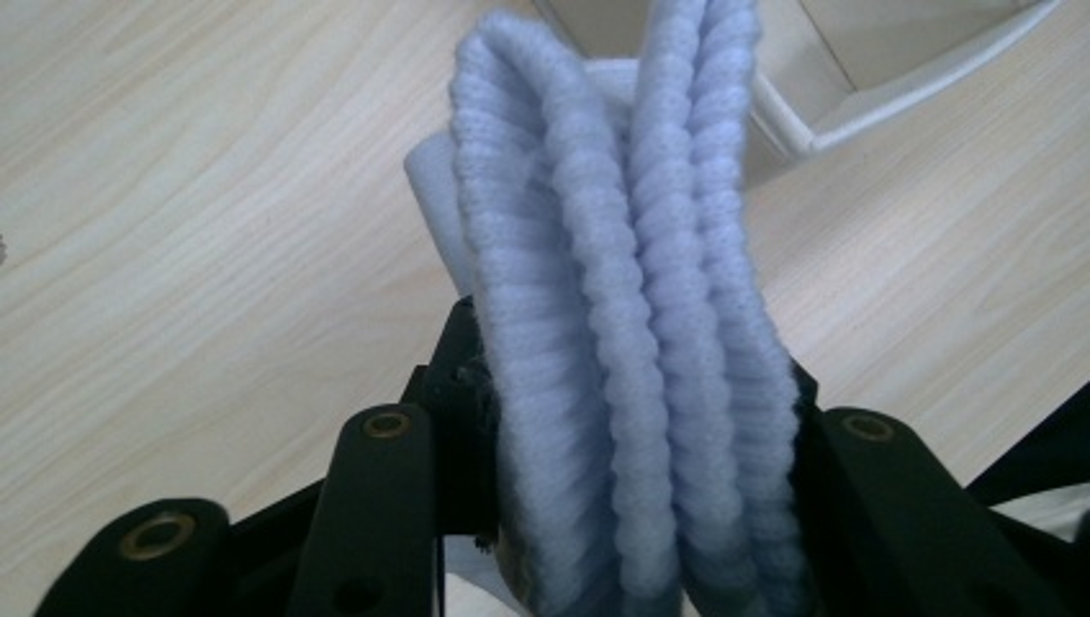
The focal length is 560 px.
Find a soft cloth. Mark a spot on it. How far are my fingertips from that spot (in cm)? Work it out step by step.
Where the fingertips would meet: pixel (592, 345), depth ≈ 11.4 cm
Soft cloth: pixel (638, 358), depth ≈ 7.1 cm
Ahead = object depth − fingertip depth = 7.1 − 11.4 = -4.3 cm
Right of the fingertips ≈ 0.2 cm
Down from the fingertips ≈ -0.1 cm
Straight-line distance = √(ahead² + right² + down²) = √((-4.3)² + 0.2² + (-0.1)²) = 4.3 cm
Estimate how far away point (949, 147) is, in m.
0.281
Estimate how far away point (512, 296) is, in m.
0.073
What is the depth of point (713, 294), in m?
0.073
